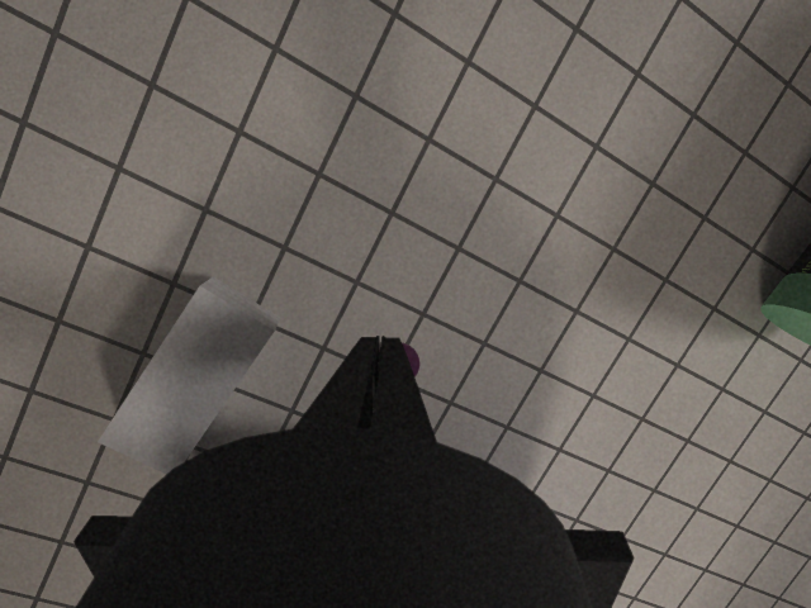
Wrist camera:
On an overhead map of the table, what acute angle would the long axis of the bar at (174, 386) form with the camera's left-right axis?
54°
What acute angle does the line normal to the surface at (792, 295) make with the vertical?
81°
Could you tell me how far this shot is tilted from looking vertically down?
17°
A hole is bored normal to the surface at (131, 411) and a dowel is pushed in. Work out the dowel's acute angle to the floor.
90°
